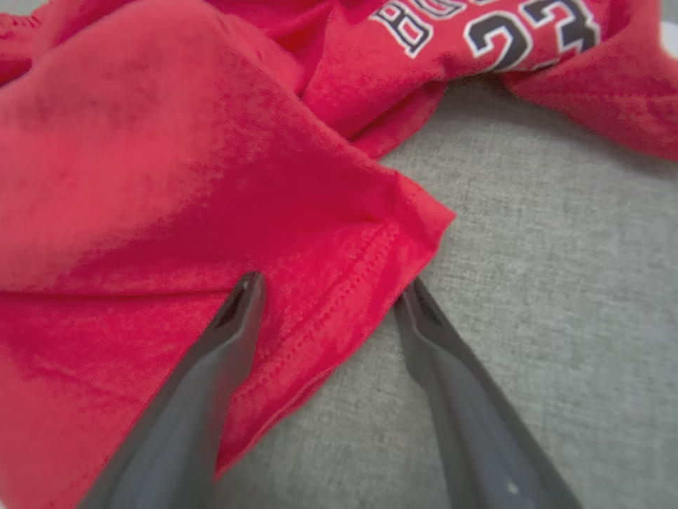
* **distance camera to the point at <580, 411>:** 8.1 centimeters
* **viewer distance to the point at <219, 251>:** 9.9 centimeters
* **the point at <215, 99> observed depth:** 8.2 centimeters
